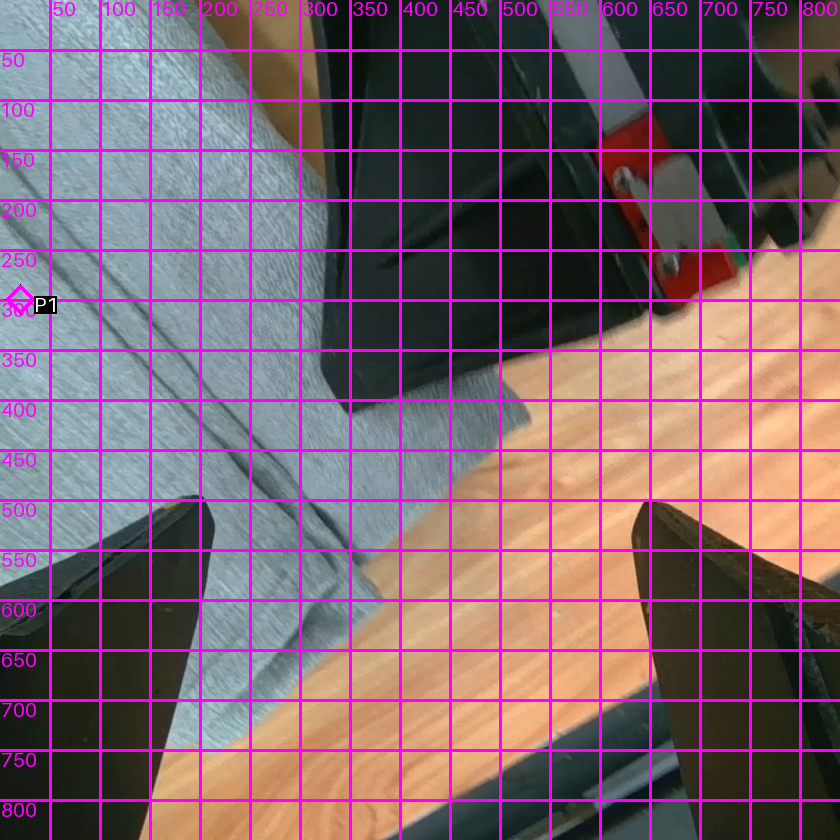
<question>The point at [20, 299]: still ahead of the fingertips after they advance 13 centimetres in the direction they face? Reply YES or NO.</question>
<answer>NO</answer>
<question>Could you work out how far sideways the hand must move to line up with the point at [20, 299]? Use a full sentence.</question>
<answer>The horizontal offset in the image from the tool tip to the point at [20, 299] is 10.6 centimetres to the left.</answer>
